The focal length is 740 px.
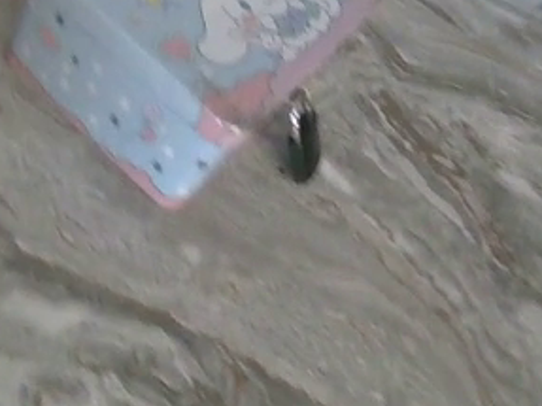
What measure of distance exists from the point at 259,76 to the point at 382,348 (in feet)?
0.509

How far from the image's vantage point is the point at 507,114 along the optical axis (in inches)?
22.17

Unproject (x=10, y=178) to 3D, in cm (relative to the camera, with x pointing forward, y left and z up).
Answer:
(33.3, 12.1, 1.1)

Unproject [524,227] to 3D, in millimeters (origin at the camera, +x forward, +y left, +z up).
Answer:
(504, -161, -15)

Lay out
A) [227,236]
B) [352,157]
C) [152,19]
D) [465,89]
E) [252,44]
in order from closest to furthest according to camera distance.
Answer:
[152,19]
[252,44]
[227,236]
[352,157]
[465,89]

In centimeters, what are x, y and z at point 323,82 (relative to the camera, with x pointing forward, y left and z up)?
(48.0, -3.3, 7.8)

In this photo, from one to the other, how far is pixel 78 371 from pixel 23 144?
11.3cm

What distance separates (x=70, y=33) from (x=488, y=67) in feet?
1.194

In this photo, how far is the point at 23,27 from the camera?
343 mm

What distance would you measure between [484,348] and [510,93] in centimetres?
22.9

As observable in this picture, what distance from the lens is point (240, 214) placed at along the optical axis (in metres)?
0.392

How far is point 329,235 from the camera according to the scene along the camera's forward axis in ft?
1.364

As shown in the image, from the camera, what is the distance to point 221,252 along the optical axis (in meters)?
0.374

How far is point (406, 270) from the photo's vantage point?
0.431 meters

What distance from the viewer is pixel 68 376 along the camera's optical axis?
303mm

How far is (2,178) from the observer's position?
0.331m

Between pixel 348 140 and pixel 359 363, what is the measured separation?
0.143 meters

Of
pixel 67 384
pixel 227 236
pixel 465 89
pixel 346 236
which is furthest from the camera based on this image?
pixel 465 89

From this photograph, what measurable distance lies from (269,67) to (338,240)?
0.381 feet

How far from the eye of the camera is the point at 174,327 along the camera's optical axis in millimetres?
340

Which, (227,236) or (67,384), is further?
(227,236)

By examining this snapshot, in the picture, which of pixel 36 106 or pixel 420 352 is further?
pixel 420 352

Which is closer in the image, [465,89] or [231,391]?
[231,391]
